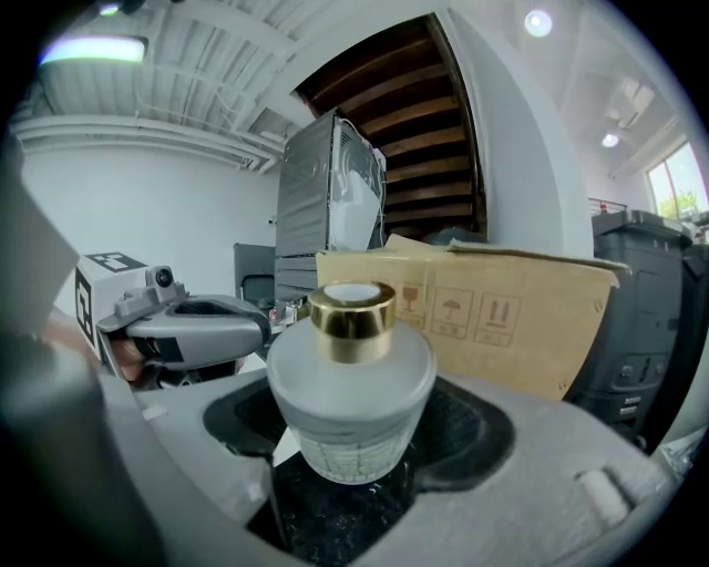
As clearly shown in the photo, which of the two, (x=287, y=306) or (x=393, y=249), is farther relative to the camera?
(x=393, y=249)

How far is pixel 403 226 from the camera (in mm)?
2504

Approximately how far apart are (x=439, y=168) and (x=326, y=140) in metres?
1.306

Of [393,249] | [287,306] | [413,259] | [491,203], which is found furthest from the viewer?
[491,203]

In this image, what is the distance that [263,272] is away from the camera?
206.8 centimetres

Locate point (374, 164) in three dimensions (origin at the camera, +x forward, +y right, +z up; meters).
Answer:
(1.007, 0.136, 0.813)

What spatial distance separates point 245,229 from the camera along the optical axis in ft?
6.588

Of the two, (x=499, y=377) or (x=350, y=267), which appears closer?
(x=499, y=377)

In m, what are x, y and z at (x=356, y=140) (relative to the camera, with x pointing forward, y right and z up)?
(0.833, 0.006, 0.864)

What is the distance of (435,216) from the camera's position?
197.5 centimetres

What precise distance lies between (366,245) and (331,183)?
371mm

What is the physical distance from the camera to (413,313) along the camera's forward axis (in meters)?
0.245

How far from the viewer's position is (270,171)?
2158 mm

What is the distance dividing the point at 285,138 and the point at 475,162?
2.145 meters

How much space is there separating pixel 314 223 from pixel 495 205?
156.2 cm

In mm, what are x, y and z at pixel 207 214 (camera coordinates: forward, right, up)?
(1605, -1847, 856)

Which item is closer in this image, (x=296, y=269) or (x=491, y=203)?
(x=296, y=269)

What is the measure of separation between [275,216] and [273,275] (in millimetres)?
931

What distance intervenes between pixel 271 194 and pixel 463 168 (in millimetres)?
2535

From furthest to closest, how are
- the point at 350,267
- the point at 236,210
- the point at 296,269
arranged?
the point at 236,210, the point at 296,269, the point at 350,267

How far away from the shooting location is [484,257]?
172 millimetres

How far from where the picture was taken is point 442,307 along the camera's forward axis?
8.49 inches

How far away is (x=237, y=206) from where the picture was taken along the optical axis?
1.886 m
